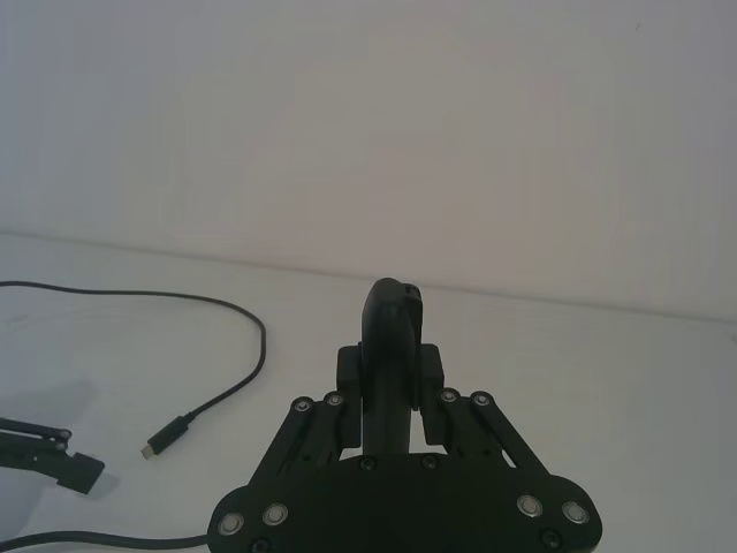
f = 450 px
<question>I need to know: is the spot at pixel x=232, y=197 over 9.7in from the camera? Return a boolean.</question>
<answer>true</answer>
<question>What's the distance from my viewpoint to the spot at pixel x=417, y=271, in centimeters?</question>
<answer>59.3cm.</answer>
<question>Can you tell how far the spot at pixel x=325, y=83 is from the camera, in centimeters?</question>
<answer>About 50.3cm.</answer>
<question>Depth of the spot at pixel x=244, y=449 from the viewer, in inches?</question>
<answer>It's about 12.9in away.</answer>
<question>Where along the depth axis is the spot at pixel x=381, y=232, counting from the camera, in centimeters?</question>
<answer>The camera is 57.5cm from the spot at pixel x=381, y=232.</answer>
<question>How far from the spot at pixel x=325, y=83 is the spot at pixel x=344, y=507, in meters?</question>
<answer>I'd say 0.484m.</answer>
